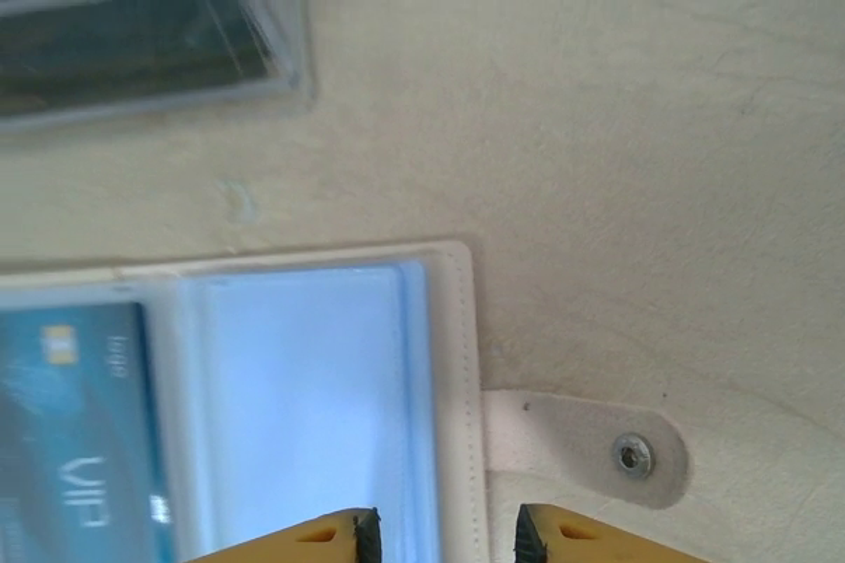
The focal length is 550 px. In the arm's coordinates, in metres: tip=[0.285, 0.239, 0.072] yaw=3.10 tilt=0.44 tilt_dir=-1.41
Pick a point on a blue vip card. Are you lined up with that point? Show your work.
Blue vip card: pixel (86, 525)
Where the gripper would land: (469, 447)
Gap right in the image ~ -0.115 m
Gap up in the image ~ -0.027 m
Image right, in the arm's axes = (cos(yaw), sin(yaw)) = (cos(3.10), sin(3.10)) = (-0.999, 0.042)
Image up, in the arm's axes = (-sin(yaw), cos(yaw)) = (-0.042, -0.999)
Move = gap right * image right + gap up * image up = -0.115 * (-0.999, 0.042) + (-0.027) * (-0.042, -0.999) = (0.116, 0.022) m
Target = tip + move = (0.285, 0.239) + (0.116, 0.022) = (0.401, 0.261) m
Length of the move = sqrt(0.116**2 + 0.022**2) = 0.118 m
Lined up (within 0.02 m)? 0.118 >= 0.02, so no
